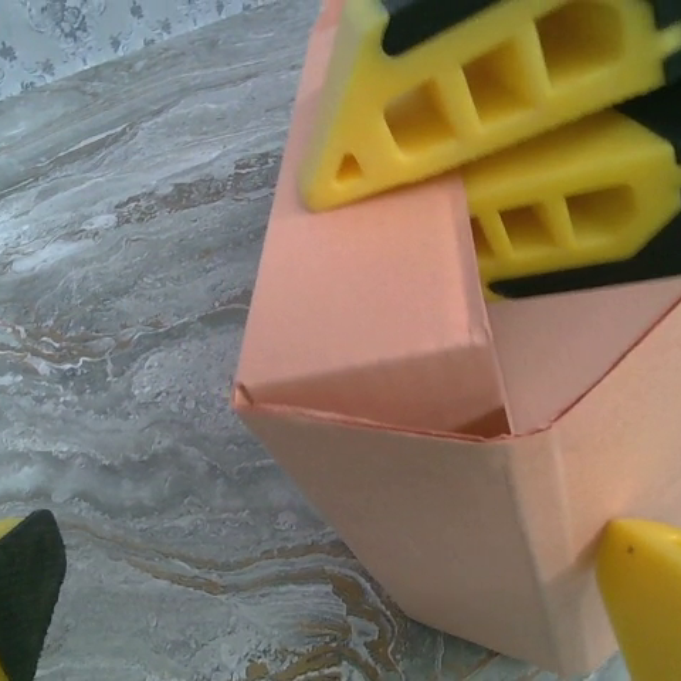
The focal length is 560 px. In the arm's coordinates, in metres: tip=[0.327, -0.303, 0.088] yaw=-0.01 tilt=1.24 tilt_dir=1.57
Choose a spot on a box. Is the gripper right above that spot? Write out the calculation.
Box: at (422, 497)
Spot straight below the gripper: (334, 671)
Gap right in the image ≈ 0.016 m
Gap up in the image ≈ 0.001 m
Image right, in the arm's axes = (cos(yaw), sin(yaw)) = (cos(-0.01), sin(-0.01)) = (1.000, -0.010)
Image up, in the arm's axes = (-sin(yaw), cos(yaw)) = (0.010, 1.000)
Move = gap right × image right + gap up × image up = 0.016 × (1.000, -0.010) + 0.001 × (0.010, 1.000) = (0.016, 0.001) m
New position = tip + move = (0.327, -0.303) + (0.016, 0.001) = (0.343, -0.302) m
Distance to move = √(0.016² + 0.001²) = 0.016 m
Lined up (within 0.02 m)? 0.016 < 0.02, so yes
